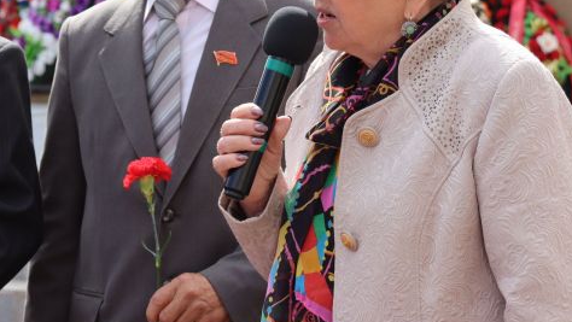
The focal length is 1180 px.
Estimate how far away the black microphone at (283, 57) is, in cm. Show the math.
Edges: (302, 8), (226, 197)
Physical span across the view ≈ 42.0 cm
Apparent span = √((302 − 226)² + (197 − 8)²) = 204 px
Depth = focal length × physical span ÷ apparent span = 1180 × 42.0 ÷ 204 = 242.9 cm
